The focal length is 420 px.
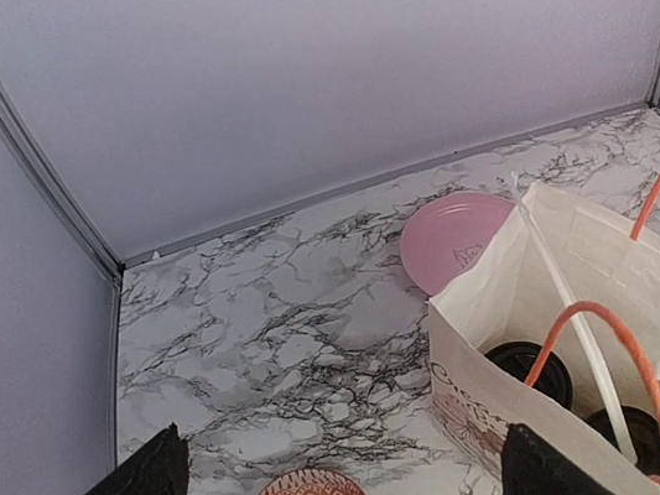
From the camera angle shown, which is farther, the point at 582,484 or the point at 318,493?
the point at 318,493

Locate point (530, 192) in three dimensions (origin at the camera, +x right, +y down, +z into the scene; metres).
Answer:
(0.123, -0.033, 0.235)

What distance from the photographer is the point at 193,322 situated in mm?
562

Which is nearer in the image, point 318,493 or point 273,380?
point 318,493

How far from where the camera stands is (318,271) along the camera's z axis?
22.80 inches

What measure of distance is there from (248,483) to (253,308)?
0.235 m

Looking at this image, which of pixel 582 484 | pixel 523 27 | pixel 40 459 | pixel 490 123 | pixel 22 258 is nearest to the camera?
pixel 582 484

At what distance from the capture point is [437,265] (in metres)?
0.536

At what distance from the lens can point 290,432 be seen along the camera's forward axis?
43.5 cm

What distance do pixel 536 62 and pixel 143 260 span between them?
0.766 meters

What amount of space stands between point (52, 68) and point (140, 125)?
15.5 centimetres

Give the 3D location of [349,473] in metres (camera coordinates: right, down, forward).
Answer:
(0.020, 0.235, 0.392)

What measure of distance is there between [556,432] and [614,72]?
32.07 inches

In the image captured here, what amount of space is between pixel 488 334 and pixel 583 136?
0.564m

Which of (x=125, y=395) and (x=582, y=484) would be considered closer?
(x=582, y=484)

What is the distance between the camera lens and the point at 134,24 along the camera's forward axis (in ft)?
1.438

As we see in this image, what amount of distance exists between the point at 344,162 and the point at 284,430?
0.422m

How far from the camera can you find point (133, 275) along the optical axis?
64.9cm

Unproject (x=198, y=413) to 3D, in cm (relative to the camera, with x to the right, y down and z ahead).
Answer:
(-16.1, 20.4, 46.9)

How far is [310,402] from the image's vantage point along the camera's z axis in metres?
0.455

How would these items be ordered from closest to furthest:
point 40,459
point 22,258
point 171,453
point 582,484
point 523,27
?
point 582,484 < point 171,453 < point 40,459 < point 22,258 < point 523,27

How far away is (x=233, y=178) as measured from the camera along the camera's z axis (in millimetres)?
641

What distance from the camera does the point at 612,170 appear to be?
23.39 inches
